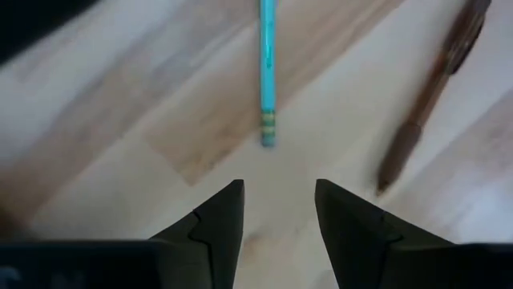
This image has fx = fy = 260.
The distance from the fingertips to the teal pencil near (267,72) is 6 centimetres.
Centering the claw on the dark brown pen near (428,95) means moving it 9 centimetres right and 3 centimetres up.
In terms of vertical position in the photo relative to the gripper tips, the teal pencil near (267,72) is further up.
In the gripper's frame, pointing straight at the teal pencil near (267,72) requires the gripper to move up.
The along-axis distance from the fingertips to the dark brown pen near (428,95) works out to 6 centimetres.
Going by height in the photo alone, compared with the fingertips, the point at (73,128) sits higher.
